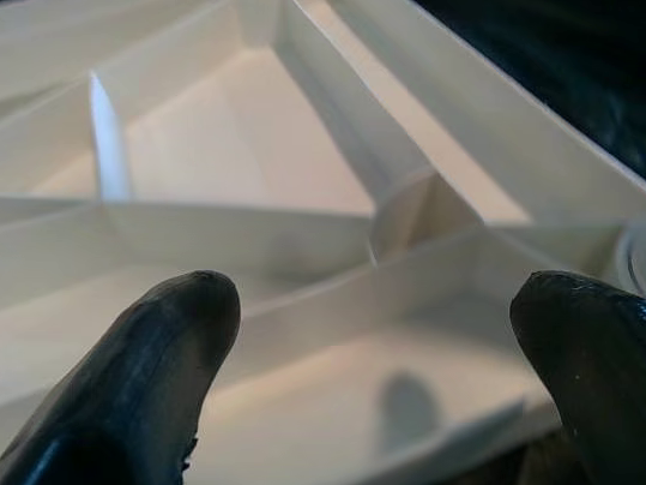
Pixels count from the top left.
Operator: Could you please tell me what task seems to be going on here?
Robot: The gripper seems to be held open over a divided tray, perhaps to reach into it.
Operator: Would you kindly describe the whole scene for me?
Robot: Two dark gripper fingers are spread apart in front of a white or cream tray split into compartments by thin walls. The compartments in view look mostly empty, and part of a round, pale shape shows at the right edge. The area beyond the tray is dark.
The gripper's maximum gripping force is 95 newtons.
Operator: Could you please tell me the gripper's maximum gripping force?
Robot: 95 newtons
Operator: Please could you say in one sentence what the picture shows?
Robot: The picture shows a pale, divided tray seen between two black gripper fingers.
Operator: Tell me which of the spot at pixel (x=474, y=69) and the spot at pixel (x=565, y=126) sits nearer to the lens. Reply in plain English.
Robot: Pretty sure it's the spot at pixel (x=565, y=126).
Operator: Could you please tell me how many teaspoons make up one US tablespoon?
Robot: Three teaspoons
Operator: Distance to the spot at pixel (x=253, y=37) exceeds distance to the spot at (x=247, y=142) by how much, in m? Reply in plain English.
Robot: It's 0.047 m farther away.
